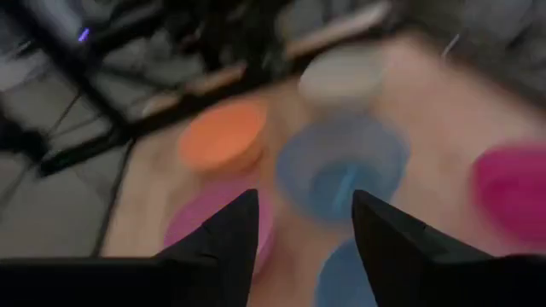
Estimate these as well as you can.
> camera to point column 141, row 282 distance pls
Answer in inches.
Around 1.4 in.
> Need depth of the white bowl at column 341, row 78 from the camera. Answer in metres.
It's about 0.531 m away.
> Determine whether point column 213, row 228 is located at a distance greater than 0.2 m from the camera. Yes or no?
No.
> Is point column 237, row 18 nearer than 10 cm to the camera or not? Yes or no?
No.
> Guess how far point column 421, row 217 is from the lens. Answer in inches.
It's about 13.0 in away.
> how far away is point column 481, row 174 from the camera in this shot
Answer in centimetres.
Roughly 33.2 cm from the viewpoint.
